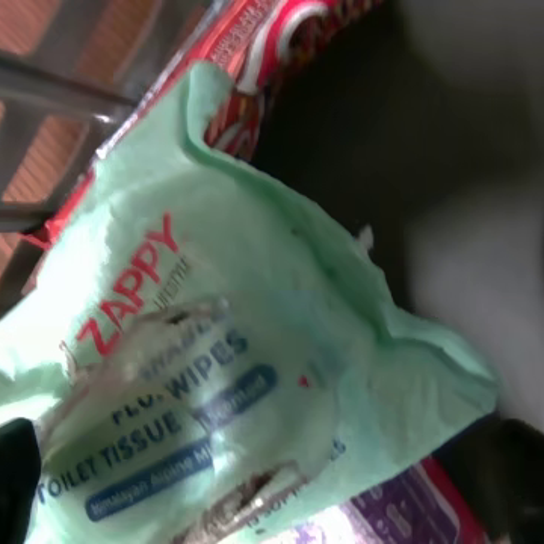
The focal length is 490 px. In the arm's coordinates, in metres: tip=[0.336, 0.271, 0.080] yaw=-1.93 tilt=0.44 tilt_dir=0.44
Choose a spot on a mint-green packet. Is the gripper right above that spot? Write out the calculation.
Mint-green packet: pixel (189, 231)
Where the gripper would land: (258, 446)
Gap right in the picture ≈ -0.006 m
Gap up in the picture ≈ 0.042 m
Picture right, in the arm's axes = (cos(yaw), sin(yaw)) = (cos(-1.93), sin(-1.93)) = (-0.352, -0.936)
Picture up, in the arm's axes = (-sin(yaw), cos(yaw)) = (0.936, -0.352)
Move = gap right × picture right + gap up × picture up = -0.006 × (-0.352, -0.936) + 0.042 × (0.936, -0.352) = (0.041, -0.009) m
Goal = tip + move = (0.336, 0.271) + (0.041, -0.009) = (0.377, 0.262) m
Distance to move = √(0.041² + (-0.009)²) = 0.042 m
Lined up (within 0.02 m)? 0.042 ≥ 0.02, so no
